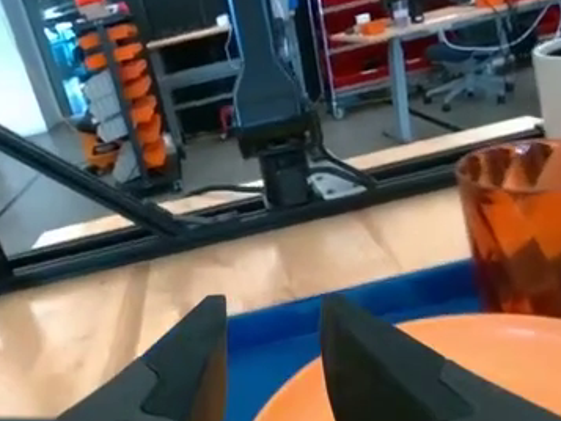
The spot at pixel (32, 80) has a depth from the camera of 4.75 m.
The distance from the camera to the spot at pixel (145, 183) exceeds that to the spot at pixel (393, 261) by 2.88 m.
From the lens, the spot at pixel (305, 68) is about 4.12 m away.
